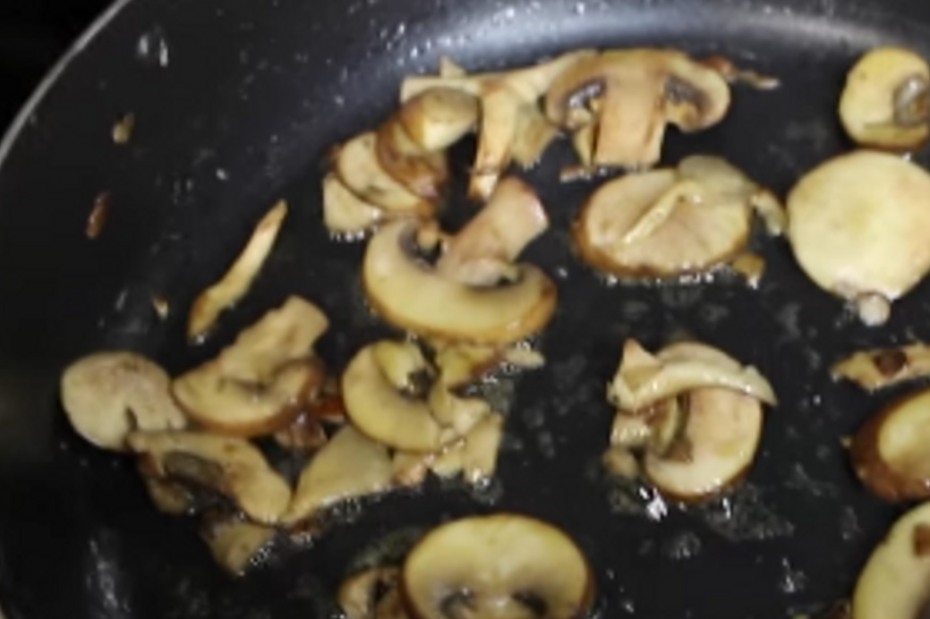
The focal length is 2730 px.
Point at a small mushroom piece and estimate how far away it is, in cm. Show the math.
Position in the image: (496, 585)
Opposite edges: (402, 585), (592, 585)
Size in the image = 592 - 402 = 190 px
Real size ~ 3.6 cm
Depth = focal length * real size / size in the image = 2730 * 3.6 / 190 = 51.7 cm
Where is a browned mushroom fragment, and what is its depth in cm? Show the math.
Position in the image: (634, 104)
Opposite edges: (547, 116), (729, 89)
Size in the image = sqrt((729 - 547)**2 + (116 - 89)**2) = 184 px
Real size ~ 4.1 cm
Depth = focal length * real size / size in the image = 2730 * 4.1 / 184 = 60.8 cm
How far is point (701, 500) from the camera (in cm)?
54.0
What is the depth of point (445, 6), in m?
0.619
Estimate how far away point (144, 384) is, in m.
0.551
